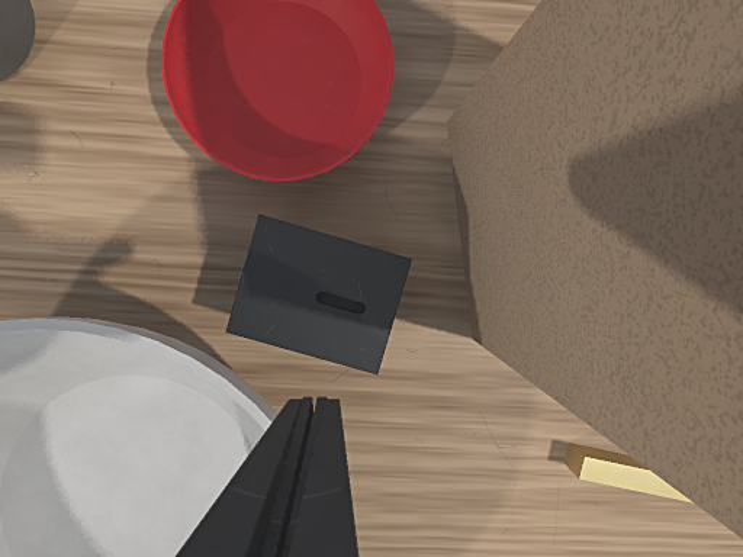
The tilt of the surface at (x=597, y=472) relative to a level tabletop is 0°.
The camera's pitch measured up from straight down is 4°.
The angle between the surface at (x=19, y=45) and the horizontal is 90°.
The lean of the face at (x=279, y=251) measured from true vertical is 90°.
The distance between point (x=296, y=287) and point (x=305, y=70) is 5 inches.
